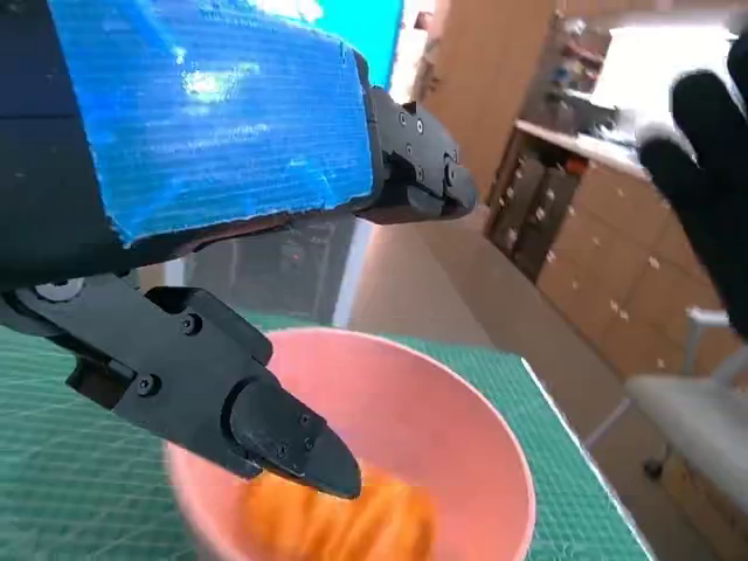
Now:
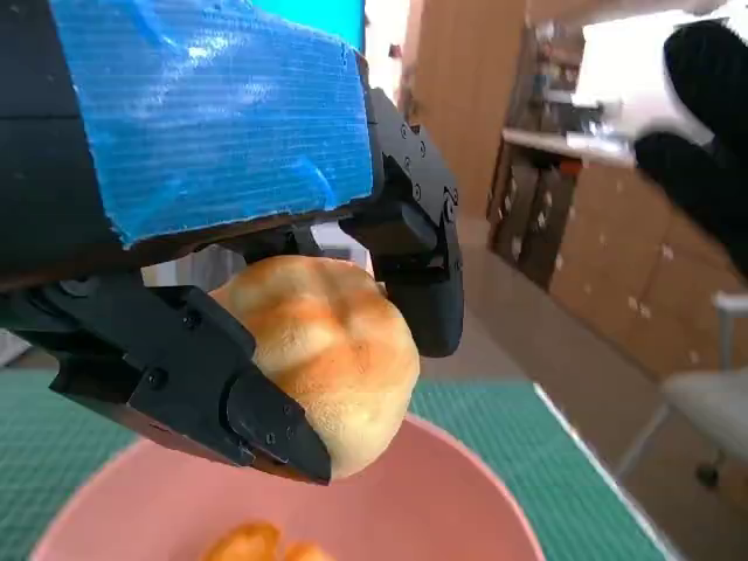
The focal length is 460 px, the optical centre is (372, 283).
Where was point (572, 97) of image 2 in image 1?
[589, 96]
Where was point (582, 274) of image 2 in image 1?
[571, 271]
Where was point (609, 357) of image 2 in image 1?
[583, 353]
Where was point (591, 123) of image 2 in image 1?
[603, 127]
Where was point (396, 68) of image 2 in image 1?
[421, 38]
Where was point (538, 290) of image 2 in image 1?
[526, 281]
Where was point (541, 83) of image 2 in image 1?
[562, 77]
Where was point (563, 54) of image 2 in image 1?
[588, 50]
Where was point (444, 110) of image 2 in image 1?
[462, 90]
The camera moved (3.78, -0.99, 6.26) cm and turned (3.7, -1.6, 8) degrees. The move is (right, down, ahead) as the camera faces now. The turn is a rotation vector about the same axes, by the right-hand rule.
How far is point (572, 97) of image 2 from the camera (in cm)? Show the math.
Match in image 1: (589, 96)
Lens distortion: small
Without the rotation = (589, 96) rotated by (-3.7, 1.6, -8) degrees = (573, 99)
Parallax in y = 99 − 97 = 2 px, too small to triangulate
Depth ≈ 314.7 cm
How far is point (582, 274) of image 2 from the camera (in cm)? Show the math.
Match in image 1: (571, 271)
Lens distortion: small
Without the rotation = (571, 271) rotated by (-3.7, 1.6, -8) degrees = (584, 272)
Parallax in x = 584 − 582 = 2 px, too small to triangulate
Depth ≈ 237.3 cm
